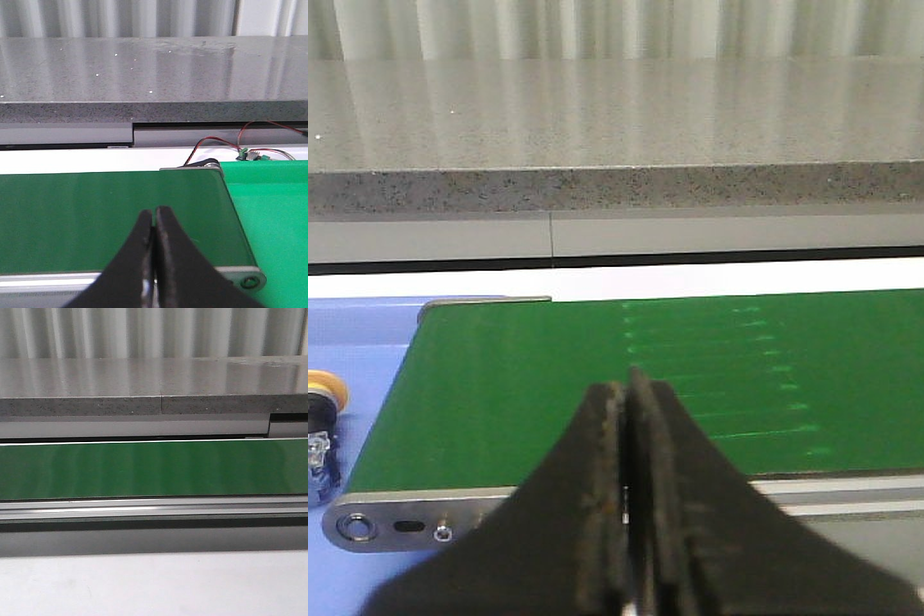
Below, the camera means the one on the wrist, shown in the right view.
Camera-to-surface at [626, 420] range? Use m.
0.116
Tell me the distance between the surface at [896, 408] and the surface at [593, 339]. Use m.
0.154
depth from camera for the surface at [426, 240]
Use m.
0.570
From where this photo was taken, how far away is the surface at [593, 339]? Use m.
0.347
How much distance lies between the surface at [626, 420] and the surface at [875, 554], point to point? Use m.
0.224
